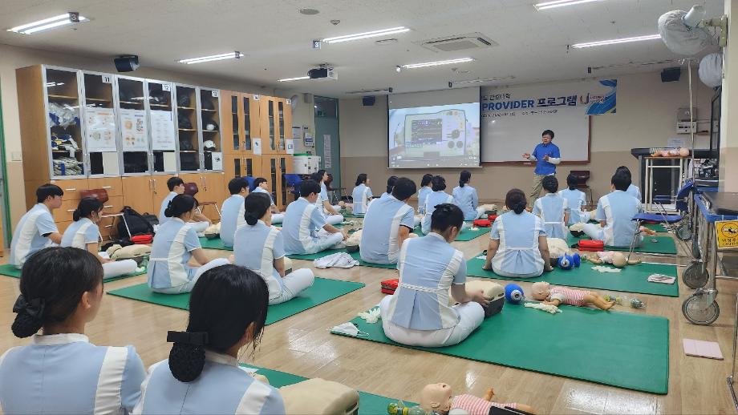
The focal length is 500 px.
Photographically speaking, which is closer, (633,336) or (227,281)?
(227,281)

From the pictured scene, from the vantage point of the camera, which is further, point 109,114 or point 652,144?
point 652,144

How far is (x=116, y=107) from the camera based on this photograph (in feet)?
24.8

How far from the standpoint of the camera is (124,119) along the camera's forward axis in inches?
303

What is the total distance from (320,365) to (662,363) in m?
1.92

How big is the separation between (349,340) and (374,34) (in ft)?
15.5

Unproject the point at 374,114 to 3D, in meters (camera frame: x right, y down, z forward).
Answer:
(0.14, -2.56, 13.87)

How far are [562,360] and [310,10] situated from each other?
14.8ft

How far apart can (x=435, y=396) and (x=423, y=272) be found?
85 cm

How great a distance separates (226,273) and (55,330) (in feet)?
1.99

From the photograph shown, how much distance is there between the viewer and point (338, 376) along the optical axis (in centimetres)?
275

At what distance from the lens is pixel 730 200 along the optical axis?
3.34 m

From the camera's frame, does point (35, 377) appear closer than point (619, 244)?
Yes

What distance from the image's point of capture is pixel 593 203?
11172 millimetres

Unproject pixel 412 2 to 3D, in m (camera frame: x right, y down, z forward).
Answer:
(0.47, -2.23, 5.45)

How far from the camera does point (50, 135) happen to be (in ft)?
22.3

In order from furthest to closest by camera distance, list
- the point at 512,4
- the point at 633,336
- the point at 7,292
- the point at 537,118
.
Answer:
the point at 537,118 → the point at 512,4 → the point at 7,292 → the point at 633,336

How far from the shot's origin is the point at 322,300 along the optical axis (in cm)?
419

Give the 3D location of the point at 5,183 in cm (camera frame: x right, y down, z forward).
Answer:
(-500, -34, 691)

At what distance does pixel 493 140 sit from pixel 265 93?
18.1 ft

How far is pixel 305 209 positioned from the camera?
18.9ft

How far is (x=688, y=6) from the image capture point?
5.66 metres

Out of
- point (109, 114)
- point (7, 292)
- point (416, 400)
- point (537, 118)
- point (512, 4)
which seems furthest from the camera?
point (537, 118)
